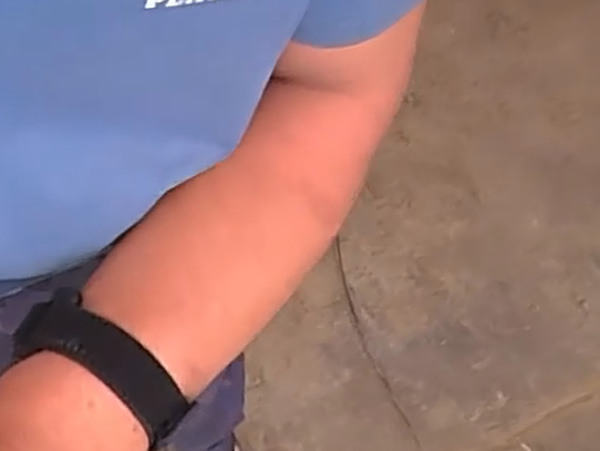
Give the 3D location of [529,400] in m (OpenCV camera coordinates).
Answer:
(0.426, 0.323, 1.464)

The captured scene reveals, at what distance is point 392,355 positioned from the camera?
1465mm

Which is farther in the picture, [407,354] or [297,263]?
[407,354]

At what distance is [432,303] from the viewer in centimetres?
149.3

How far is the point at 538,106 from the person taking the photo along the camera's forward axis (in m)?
1.748

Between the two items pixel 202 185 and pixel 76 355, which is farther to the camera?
pixel 202 185

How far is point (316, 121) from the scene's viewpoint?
36.8 centimetres

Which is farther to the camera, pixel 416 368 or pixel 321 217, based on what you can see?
pixel 416 368

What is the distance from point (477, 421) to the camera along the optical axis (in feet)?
4.594

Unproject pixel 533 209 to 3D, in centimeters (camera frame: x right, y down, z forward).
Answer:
(47.1, -3.1, 163.4)

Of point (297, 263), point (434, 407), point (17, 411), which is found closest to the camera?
point (17, 411)

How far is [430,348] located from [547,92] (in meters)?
0.640

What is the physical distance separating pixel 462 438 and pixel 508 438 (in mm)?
108

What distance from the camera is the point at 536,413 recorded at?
4.734 ft

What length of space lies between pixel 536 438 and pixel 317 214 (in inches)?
47.43

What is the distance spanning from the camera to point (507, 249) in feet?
5.209

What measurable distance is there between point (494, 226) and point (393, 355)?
347 millimetres

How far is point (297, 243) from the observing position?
0.363 metres

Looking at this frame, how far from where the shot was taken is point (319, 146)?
0.369 metres

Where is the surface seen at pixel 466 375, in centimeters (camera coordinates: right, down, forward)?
(30.1, 26.9, 143.7)

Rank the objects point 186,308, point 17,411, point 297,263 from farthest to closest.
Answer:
point 297,263 → point 186,308 → point 17,411

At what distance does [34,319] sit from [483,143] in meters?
1.501

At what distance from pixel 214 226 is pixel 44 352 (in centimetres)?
8.7
